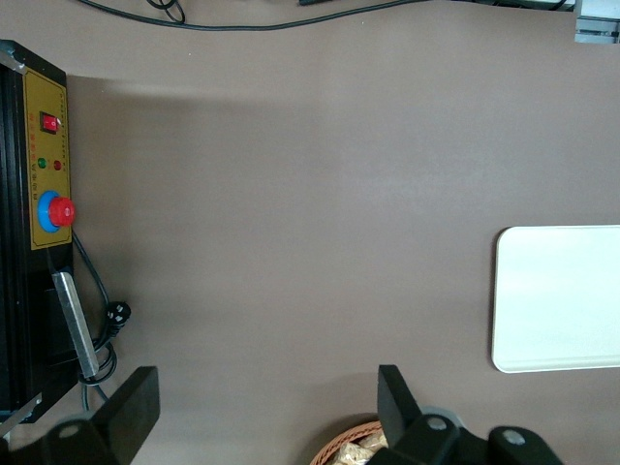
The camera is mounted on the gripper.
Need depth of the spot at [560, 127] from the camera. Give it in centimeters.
Around 62.9 centimeters.
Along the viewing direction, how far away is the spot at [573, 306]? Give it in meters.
Looks like 0.662 meters.
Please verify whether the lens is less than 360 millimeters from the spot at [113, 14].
No
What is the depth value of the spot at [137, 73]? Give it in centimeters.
I'd estimate 54.8 centimeters.
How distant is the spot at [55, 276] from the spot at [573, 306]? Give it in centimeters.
81.2 centimeters
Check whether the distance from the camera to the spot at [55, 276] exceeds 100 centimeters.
No
